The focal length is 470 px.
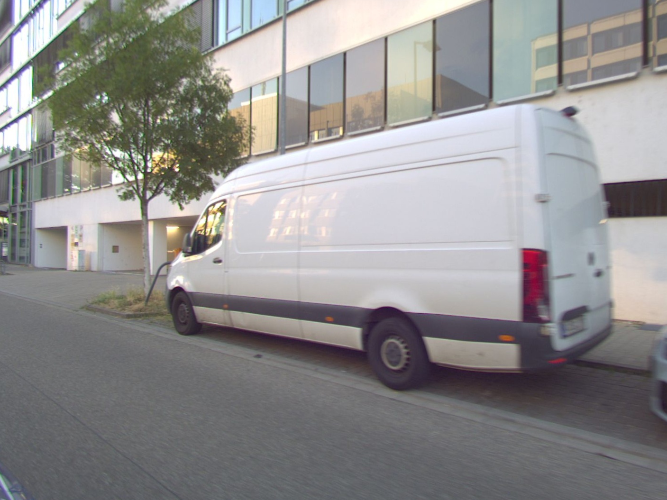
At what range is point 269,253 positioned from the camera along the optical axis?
597 cm

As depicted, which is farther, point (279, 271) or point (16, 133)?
point (16, 133)

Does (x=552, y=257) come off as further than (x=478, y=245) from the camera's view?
No

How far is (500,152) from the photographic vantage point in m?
3.85

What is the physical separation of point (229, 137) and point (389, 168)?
635 cm

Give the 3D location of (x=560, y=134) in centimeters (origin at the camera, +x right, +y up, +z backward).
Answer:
(191, 94, -381)

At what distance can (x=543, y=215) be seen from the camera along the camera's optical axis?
3548mm

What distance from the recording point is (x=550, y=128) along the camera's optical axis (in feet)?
12.2

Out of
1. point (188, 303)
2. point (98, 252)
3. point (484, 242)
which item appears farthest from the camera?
point (98, 252)

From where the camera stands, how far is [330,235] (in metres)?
5.21

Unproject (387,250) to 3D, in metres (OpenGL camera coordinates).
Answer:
(0.53, 0.00, -4.60)

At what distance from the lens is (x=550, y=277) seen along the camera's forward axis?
3.55m

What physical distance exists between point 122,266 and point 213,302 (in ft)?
67.2

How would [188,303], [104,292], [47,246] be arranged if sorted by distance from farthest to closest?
[47,246]
[104,292]
[188,303]

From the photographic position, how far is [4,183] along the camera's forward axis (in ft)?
121

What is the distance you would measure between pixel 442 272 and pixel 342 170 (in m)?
1.68

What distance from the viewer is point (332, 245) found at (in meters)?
5.19

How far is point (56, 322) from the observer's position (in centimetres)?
942

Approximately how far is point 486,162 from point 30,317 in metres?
9.92

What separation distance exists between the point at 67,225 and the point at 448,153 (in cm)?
2817

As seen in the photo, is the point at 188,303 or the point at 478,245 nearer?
the point at 478,245

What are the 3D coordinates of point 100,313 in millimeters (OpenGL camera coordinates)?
(-4829, -1282, -10353)

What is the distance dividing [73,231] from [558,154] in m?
28.0
